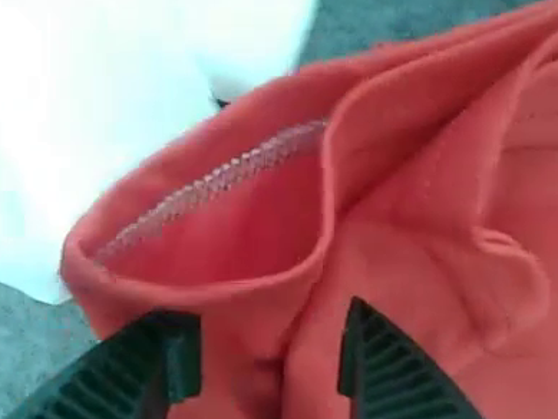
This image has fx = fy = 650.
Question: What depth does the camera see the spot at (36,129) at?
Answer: 13 centimeters

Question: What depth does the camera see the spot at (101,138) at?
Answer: 13 centimeters

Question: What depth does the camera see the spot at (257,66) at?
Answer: 14 centimeters

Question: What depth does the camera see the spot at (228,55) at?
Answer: 14 centimeters

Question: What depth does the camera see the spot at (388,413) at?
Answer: 10 centimeters

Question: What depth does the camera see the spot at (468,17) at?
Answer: 16 centimeters

